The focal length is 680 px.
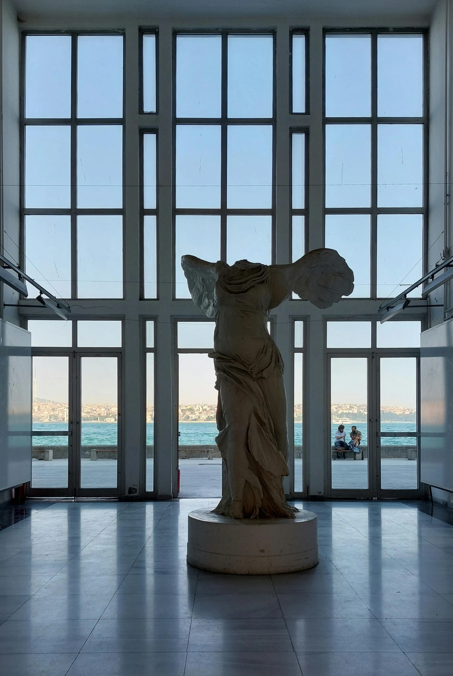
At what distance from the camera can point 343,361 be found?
38.1 ft

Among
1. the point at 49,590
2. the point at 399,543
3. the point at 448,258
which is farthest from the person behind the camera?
the point at 448,258

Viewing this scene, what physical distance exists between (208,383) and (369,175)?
17.7ft

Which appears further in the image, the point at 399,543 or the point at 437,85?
the point at 437,85

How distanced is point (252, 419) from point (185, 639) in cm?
228

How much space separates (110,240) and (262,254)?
263cm

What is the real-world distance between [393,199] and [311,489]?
16.9ft

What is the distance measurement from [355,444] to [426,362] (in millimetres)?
1906

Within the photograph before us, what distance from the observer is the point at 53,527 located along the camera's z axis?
327 inches

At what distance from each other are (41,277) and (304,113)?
5.31 metres

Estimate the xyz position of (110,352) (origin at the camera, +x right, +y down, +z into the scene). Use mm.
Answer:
(-1975, 243, 11550)

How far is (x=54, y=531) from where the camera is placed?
7.97m

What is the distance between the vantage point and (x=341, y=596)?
16.7 feet

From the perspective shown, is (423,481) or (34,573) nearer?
(34,573)

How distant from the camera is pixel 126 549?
273 inches

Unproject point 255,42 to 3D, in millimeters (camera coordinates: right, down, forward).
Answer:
(510, -5184, 11903)

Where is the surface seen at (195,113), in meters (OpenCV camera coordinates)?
(-0.54, -3.93, 11.87)

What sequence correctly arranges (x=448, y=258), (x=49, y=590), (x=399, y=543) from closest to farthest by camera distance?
(x=49, y=590) < (x=399, y=543) < (x=448, y=258)

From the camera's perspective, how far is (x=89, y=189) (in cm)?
1178

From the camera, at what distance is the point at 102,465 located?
1146cm

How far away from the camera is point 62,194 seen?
1180 centimetres

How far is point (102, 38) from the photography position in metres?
11.9
